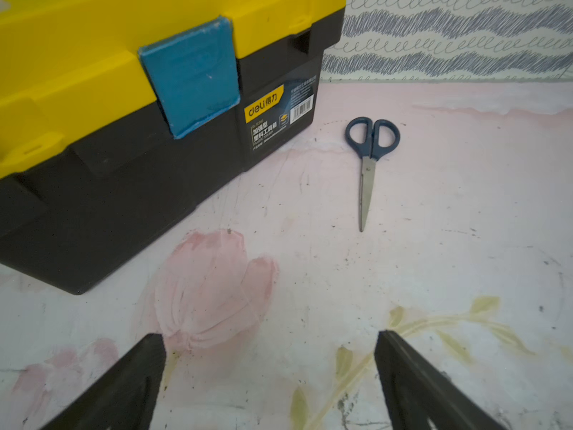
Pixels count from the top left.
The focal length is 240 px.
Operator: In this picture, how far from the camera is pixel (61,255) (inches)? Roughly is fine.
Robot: 7in
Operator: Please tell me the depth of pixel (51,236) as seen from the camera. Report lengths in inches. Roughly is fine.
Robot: 6in
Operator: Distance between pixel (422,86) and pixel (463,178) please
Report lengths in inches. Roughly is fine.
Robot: 7in
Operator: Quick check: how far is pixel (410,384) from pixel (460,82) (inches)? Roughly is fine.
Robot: 19in
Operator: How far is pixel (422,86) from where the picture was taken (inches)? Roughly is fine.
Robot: 16in
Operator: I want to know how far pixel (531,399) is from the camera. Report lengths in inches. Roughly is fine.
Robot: 7in
